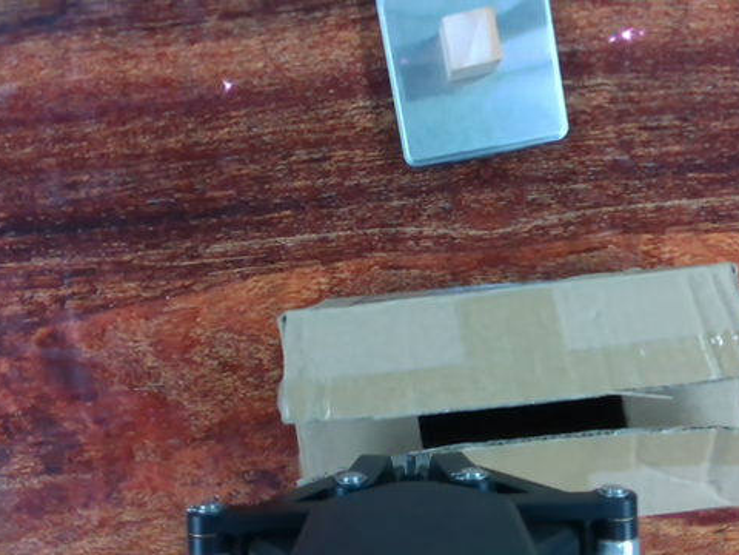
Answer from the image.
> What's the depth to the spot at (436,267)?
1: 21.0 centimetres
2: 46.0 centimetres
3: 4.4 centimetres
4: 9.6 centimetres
2
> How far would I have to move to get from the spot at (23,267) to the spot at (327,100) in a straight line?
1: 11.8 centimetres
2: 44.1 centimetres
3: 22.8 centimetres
3
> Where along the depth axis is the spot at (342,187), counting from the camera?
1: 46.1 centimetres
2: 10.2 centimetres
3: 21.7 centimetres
1
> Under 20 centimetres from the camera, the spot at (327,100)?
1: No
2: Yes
1
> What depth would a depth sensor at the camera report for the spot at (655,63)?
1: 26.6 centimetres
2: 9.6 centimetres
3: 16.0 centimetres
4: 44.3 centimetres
4
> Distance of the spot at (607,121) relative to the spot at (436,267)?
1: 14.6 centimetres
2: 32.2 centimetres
1
